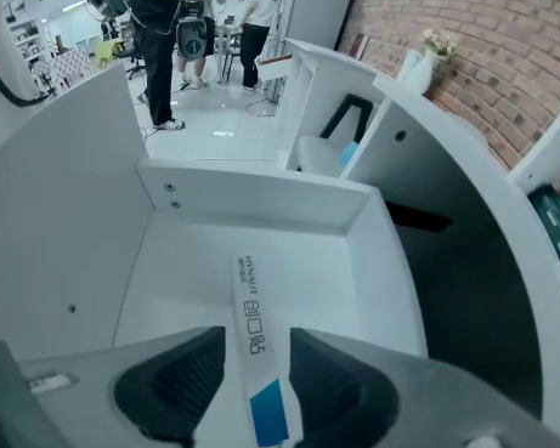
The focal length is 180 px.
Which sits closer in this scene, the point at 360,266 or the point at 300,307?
the point at 300,307

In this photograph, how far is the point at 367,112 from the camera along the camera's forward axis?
0.66 metres

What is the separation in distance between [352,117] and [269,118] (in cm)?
131.3

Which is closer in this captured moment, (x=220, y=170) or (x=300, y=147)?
(x=220, y=170)

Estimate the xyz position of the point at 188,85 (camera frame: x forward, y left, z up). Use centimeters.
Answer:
(201.7, 119.2, 194.7)

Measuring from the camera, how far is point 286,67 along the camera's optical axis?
1.19m

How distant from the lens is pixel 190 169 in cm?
18.4

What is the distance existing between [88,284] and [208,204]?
0.16 m

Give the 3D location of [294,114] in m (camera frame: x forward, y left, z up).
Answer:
(0.962, -0.094, 0.614)

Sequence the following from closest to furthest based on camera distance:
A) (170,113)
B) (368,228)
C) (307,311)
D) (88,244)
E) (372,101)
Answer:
(88,244), (307,311), (368,228), (372,101), (170,113)

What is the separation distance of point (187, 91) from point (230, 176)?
102.19 inches

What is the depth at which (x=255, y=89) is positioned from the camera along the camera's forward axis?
7.545 feet

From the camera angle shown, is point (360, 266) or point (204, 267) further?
point (360, 266)

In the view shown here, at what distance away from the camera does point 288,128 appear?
3.852 feet

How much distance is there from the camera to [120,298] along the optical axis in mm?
143

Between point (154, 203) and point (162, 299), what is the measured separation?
129 mm

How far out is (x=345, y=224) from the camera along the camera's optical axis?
0.29m

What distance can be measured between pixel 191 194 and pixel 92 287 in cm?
15.0

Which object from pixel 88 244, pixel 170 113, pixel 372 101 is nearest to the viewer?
pixel 88 244

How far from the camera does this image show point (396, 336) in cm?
15.7

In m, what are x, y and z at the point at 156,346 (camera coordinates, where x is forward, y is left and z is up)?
(0.057, 0.051, -0.052)

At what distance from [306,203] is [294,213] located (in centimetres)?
2.4

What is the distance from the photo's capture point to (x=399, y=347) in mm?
149
